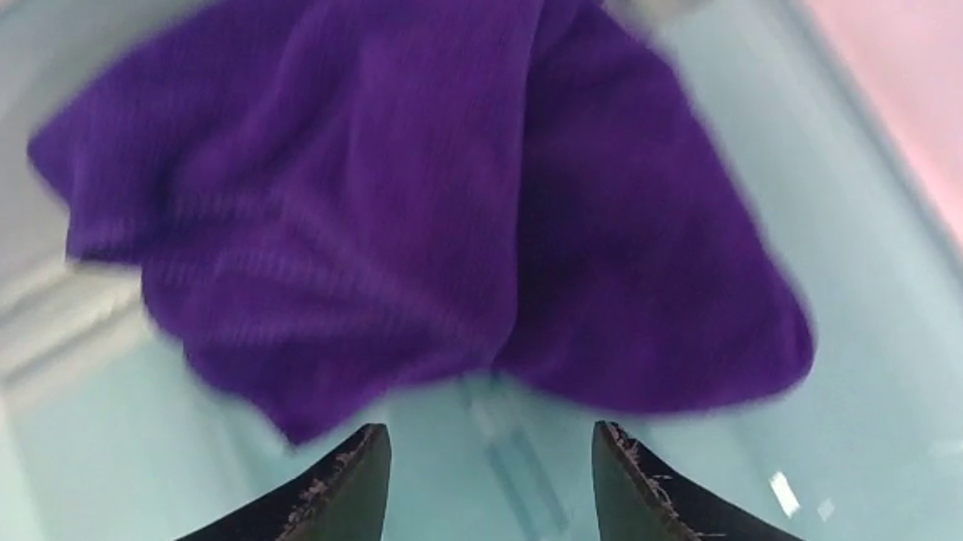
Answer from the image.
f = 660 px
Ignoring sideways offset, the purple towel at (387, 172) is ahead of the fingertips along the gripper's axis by 68 mm.
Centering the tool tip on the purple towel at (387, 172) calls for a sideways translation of 25 mm left.
